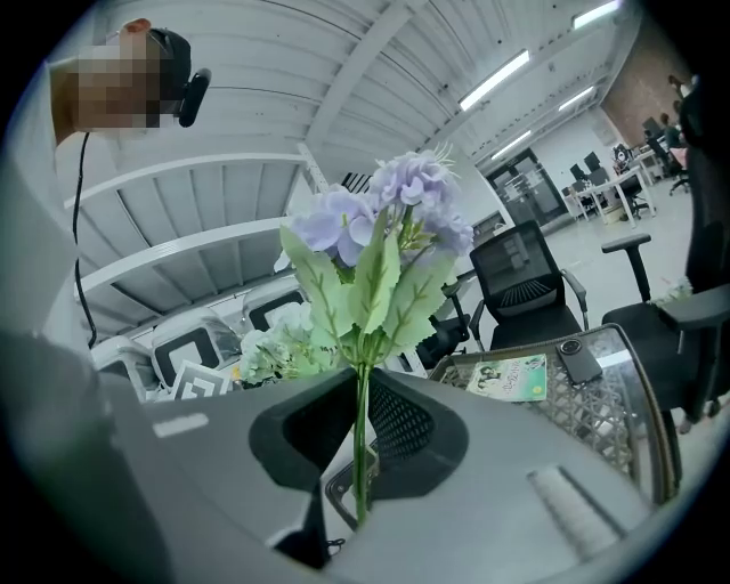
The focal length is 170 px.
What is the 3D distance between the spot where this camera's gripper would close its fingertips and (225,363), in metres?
0.613

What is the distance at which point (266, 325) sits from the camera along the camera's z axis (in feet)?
2.110

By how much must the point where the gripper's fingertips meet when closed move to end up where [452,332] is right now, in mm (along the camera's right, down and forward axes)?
(599, 257, 989)

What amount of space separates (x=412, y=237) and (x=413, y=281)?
2.7 centimetres

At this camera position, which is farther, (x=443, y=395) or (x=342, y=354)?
(x=342, y=354)

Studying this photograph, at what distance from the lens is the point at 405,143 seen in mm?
2274

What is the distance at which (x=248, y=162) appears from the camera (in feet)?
2.068

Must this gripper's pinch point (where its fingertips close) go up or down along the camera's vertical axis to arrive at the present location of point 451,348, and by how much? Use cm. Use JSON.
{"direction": "down", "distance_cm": 35.2}

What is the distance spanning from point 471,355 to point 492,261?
72.4 cm

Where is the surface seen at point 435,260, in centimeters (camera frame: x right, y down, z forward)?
(4.2, -1.6, 10.1)

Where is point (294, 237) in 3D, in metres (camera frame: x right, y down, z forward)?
(-0.046, -0.032, 0.105)

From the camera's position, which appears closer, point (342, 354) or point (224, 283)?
point (342, 354)

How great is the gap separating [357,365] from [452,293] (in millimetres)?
1198

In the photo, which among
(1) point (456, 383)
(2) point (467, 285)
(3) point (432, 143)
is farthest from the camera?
(2) point (467, 285)

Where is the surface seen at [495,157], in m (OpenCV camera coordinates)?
(2.926, -2.920, 2.807)

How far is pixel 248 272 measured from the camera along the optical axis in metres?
0.857

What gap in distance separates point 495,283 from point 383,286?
1.188m

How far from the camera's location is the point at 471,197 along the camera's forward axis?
10.328 ft

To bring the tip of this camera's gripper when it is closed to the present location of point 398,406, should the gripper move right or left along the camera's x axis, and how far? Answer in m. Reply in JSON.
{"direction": "right", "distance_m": 0.023}

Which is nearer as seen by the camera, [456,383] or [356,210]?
[356,210]

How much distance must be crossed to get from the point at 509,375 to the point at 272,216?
1551 mm

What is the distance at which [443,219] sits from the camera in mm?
99

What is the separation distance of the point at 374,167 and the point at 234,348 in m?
2.828

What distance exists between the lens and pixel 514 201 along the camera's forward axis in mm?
3175

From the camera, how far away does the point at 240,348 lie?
1.792ft

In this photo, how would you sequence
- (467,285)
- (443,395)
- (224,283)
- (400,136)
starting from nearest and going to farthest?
1. (443,395)
2. (224,283)
3. (400,136)
4. (467,285)

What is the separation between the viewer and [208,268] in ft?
2.010
